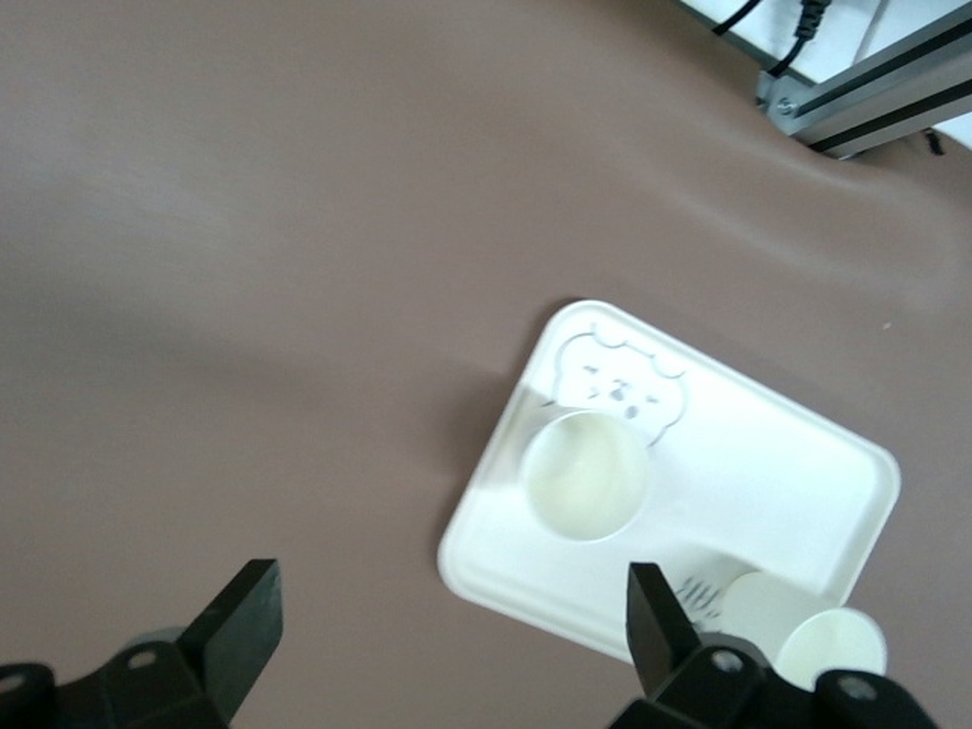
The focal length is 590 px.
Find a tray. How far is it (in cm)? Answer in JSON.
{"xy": [767, 448], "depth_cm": 43.3}
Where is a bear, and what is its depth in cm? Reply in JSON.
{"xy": [620, 386], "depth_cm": 40.8}
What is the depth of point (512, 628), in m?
0.416
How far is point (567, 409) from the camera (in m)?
0.403
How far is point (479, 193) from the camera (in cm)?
38.7
